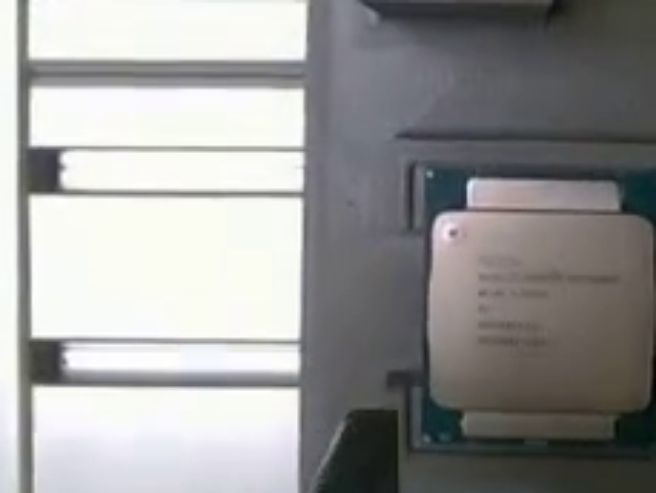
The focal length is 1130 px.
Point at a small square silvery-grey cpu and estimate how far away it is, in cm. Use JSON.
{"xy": [542, 296], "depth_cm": 21.0}
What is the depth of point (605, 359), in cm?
21.0
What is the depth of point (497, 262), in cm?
21.0
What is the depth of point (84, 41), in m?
0.232
